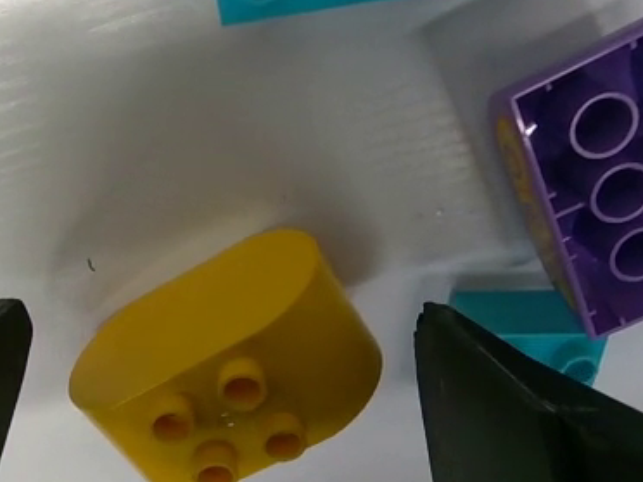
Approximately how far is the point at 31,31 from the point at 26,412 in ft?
0.33

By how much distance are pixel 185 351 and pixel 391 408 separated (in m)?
0.08

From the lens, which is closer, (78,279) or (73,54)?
(73,54)

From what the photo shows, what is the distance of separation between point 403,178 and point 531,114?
0.103 feet

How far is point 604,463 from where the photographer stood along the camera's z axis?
0.07m

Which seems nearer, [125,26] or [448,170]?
[125,26]

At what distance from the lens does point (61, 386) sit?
0.17 m

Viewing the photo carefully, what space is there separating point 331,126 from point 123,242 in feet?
0.18

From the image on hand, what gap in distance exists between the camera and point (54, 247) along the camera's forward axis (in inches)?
5.99

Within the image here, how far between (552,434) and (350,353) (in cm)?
5.5

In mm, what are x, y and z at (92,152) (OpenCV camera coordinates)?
(-50, -19, 144)

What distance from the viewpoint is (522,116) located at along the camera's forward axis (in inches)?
5.50

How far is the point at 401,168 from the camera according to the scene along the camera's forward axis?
0.16 metres

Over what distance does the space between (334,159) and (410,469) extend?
0.327ft

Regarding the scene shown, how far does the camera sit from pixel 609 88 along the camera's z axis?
5.41 inches

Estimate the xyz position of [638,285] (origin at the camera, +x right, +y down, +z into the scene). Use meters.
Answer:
(0.069, 0.010, 0.157)

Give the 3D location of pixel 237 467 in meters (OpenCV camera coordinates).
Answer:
(-0.016, 0.044, 0.131)

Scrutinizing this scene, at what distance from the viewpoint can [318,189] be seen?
157 mm

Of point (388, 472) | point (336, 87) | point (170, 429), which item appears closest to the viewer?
point (170, 429)

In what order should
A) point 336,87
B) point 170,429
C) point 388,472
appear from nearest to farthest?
point 170,429, point 336,87, point 388,472

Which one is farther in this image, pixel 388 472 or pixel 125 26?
pixel 388 472

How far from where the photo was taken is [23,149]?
0.461ft

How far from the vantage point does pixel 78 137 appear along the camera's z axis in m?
0.14
